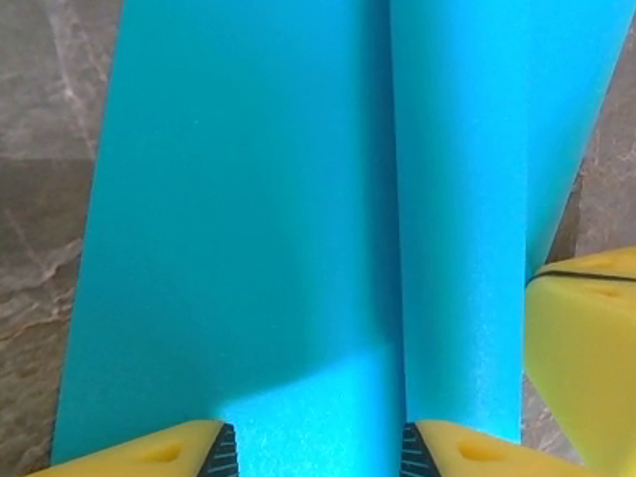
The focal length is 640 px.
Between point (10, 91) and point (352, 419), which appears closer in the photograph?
point (10, 91)

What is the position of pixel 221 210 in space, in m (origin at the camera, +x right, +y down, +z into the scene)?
(-0.012, -0.004, 0.082)

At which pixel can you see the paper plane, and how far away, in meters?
[255,146], 0.082 meters

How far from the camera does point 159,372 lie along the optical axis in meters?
0.09

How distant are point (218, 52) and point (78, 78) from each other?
1.7cm

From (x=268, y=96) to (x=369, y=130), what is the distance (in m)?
0.02

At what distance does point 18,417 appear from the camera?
0.08 meters

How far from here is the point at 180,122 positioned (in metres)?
0.07

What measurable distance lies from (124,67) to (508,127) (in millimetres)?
51

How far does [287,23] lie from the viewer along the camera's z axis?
0.259ft

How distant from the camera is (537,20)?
0.10 metres

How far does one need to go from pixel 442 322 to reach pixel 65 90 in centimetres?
6.1

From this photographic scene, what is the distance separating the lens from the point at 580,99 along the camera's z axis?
4.70 inches

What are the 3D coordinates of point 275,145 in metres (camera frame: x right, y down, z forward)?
(-0.006, -0.012, 0.084)

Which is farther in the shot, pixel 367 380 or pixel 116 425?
pixel 367 380

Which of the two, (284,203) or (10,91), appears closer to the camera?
(10,91)

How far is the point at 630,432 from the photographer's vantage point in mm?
105

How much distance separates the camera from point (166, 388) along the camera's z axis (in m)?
0.09
